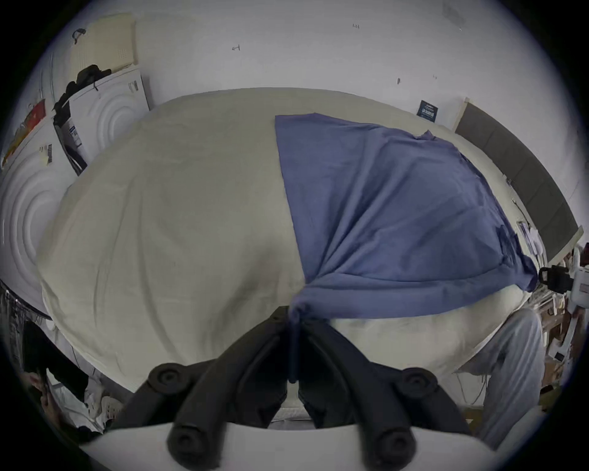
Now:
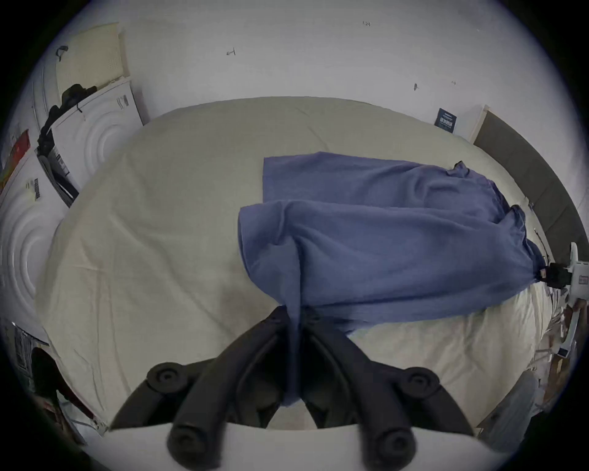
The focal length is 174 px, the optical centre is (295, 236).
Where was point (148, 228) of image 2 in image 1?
[182, 155]
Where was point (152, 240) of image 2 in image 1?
[188, 159]
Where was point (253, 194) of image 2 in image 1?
[267, 134]
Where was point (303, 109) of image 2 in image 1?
[298, 95]
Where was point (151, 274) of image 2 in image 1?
[187, 175]
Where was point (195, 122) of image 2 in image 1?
[206, 102]
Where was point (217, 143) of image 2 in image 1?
[232, 112]
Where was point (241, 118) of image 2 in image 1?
[248, 99]
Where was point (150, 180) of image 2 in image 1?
[177, 134]
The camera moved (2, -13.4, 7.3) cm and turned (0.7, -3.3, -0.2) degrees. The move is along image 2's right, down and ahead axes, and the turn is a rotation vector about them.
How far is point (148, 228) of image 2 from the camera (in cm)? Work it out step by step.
In image 1: (182, 155)
Lens distortion: too large to triangulate
Estimated depth ≈ 19.1 cm
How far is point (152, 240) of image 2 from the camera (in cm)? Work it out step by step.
In image 1: (188, 159)
Lens distortion: too large to triangulate
Estimated depth ≈ 18.1 cm
